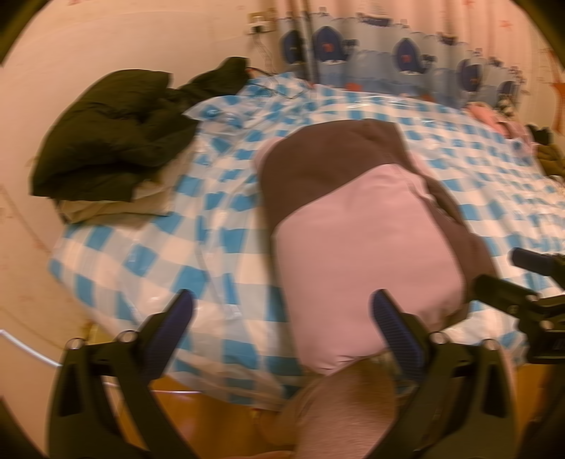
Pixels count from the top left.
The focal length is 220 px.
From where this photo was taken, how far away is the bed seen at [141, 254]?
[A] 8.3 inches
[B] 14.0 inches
B
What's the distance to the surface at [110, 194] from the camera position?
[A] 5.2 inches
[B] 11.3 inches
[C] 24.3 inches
B
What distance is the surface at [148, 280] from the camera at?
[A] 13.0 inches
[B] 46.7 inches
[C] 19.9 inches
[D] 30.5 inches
A
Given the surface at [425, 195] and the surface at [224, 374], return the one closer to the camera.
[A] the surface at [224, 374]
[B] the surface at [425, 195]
B
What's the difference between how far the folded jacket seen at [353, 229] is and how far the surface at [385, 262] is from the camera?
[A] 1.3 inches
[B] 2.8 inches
A
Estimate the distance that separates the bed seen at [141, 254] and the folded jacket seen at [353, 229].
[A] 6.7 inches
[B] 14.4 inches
B
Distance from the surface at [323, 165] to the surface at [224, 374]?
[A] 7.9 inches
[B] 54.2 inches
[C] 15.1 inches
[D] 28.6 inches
C
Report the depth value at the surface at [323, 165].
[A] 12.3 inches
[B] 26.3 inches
A
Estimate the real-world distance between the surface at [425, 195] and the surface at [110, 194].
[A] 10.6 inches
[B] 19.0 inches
B
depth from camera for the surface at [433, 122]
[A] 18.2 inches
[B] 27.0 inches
B
